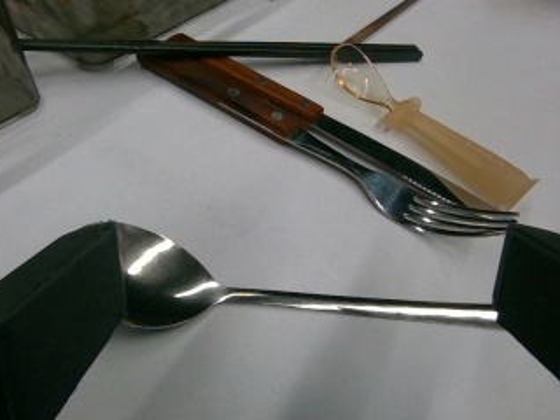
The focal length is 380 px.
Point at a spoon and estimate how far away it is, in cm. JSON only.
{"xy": [497, 179], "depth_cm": 17.9}
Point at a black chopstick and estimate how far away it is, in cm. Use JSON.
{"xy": [384, 53], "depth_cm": 25.1}
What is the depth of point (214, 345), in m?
0.127
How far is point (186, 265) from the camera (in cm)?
13.5
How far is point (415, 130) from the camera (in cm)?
20.1
